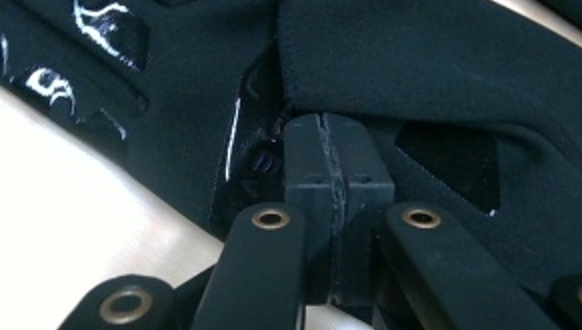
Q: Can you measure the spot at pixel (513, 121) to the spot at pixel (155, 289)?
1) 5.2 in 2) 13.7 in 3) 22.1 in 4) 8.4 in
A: 1
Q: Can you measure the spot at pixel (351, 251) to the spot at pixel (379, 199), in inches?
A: 0.5 in
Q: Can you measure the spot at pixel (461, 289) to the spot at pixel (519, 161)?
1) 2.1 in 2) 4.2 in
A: 2
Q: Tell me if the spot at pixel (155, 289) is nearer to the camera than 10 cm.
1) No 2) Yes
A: 2
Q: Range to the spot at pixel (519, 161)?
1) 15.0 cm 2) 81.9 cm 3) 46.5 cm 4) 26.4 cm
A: 1
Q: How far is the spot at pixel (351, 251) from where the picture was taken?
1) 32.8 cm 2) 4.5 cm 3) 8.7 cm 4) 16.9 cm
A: 3
